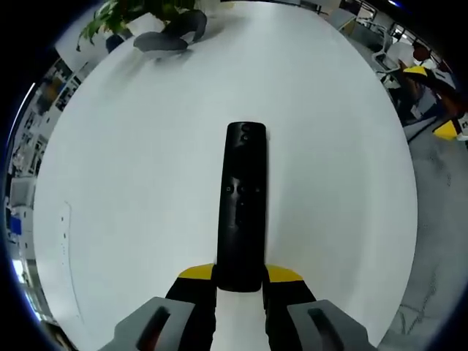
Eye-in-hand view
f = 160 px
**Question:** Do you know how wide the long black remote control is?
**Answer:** ~3.4 cm

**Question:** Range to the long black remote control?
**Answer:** ~10.1 cm

